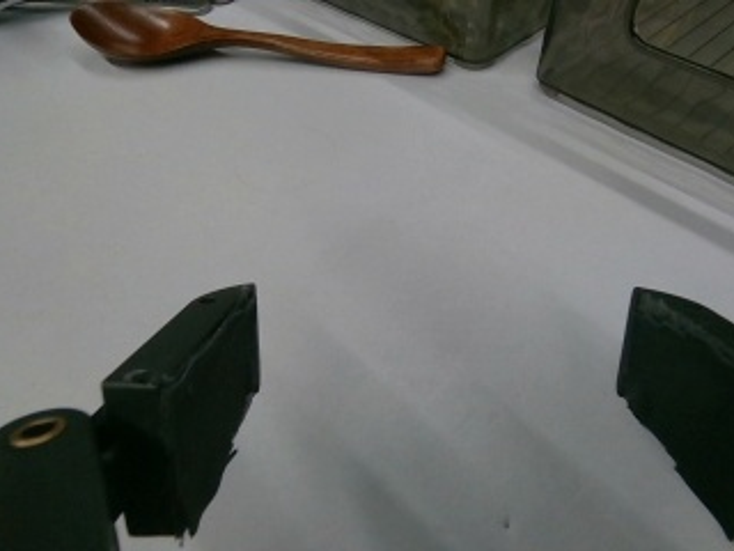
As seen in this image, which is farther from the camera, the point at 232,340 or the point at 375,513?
the point at 375,513

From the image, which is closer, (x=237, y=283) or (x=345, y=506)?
(x=345, y=506)

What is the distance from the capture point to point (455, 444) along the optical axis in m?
0.119

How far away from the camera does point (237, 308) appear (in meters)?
0.084

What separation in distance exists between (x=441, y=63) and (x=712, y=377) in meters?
0.182

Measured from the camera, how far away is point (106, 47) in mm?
238

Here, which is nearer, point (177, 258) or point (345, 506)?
point (345, 506)

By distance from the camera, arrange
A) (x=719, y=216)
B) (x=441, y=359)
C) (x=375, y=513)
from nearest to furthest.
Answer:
(x=375, y=513)
(x=441, y=359)
(x=719, y=216)

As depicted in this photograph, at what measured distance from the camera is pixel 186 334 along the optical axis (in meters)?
0.075

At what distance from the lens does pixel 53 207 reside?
0.188 m

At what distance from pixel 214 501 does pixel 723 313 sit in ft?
0.465

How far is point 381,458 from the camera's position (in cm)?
11.9

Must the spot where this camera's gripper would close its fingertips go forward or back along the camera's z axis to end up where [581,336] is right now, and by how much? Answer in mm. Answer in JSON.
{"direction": "forward", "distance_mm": 22}

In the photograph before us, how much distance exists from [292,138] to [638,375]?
0.155 metres

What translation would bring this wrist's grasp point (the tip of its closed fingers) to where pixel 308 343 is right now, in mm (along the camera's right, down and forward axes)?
(-30, 12, 29)

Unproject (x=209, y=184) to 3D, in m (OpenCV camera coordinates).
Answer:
(-0.058, -0.034, 0.187)

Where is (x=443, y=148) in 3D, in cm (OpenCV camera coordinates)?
(2.9, -4.8, 18.7)

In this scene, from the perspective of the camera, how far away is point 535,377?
12.7cm

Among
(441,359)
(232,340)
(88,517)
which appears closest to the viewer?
(88,517)

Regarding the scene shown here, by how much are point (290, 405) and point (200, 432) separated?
0.198ft

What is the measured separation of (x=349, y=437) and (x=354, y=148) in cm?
11.2

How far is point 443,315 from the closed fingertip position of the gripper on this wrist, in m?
0.032

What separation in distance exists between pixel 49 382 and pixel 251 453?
6.4cm

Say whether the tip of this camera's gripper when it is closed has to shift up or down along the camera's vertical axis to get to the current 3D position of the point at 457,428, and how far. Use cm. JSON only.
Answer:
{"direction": "down", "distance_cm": 3.1}

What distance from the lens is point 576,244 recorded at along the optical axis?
0.502 feet

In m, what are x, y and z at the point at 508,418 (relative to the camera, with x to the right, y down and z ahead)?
(0.035, 0.035, 0.121)

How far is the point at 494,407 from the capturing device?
4.87 inches
